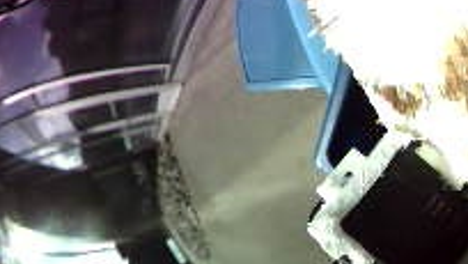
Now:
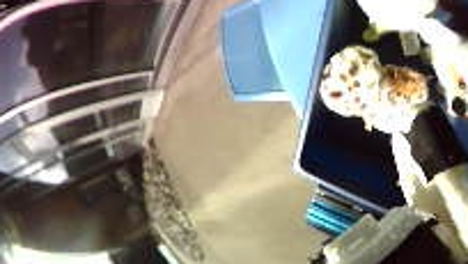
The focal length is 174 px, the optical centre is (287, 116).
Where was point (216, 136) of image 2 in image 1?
[231, 134]
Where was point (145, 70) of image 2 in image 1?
[162, 62]
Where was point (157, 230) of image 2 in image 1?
[167, 225]
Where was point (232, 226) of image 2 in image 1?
[241, 228]
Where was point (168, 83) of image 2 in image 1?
[186, 78]
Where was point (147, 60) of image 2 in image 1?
[165, 53]
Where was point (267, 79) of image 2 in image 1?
[288, 66]
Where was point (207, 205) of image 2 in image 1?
[217, 205]
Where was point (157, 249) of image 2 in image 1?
[165, 243]
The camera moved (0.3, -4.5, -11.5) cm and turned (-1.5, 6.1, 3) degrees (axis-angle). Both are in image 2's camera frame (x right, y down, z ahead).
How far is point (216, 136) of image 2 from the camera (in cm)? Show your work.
In image 1: (231, 134)
Lens distortion: small
With the camera's turn undone = (231, 134) rotated by (1.5, -6.1, -3) degrees = (211, 134)
Parallax in x = 211 - 216 = -5 px, too small to triangulate
Estimated depth ≈ 186.3 cm
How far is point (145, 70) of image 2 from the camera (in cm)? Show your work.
In image 1: (162, 62)
Lens distortion: too large to triangulate
Estimated depth ≈ 176.5 cm
